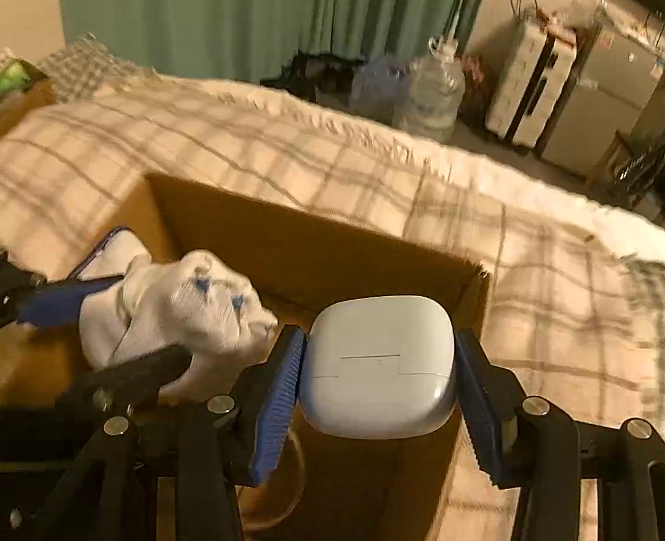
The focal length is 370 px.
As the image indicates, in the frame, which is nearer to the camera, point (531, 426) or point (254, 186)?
point (531, 426)

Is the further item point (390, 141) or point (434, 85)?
point (434, 85)

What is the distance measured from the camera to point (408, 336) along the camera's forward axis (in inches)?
4.19

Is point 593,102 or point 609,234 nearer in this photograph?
point 609,234

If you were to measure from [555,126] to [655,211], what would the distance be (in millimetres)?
756

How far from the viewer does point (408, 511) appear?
15.0 cm

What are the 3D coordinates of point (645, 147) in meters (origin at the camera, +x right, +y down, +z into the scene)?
(1.152, -0.440, 0.937)

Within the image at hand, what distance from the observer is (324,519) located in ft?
0.662

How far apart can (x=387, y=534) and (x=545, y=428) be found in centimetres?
15.5

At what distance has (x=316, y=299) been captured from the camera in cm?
26.2

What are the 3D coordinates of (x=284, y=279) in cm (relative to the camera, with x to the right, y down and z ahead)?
(-3.3, 0.6, 25.3)

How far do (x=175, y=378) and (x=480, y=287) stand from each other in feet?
0.489

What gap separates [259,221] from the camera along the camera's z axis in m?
0.210

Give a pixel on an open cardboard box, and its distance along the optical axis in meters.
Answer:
[320, 251], 0.213 meters

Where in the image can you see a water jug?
(431, 90)

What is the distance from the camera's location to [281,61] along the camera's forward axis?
1.761 meters

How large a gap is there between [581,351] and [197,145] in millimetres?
380

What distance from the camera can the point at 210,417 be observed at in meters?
0.077

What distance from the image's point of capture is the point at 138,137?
314mm

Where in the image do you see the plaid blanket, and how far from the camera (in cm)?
[320,162], 36.5 cm
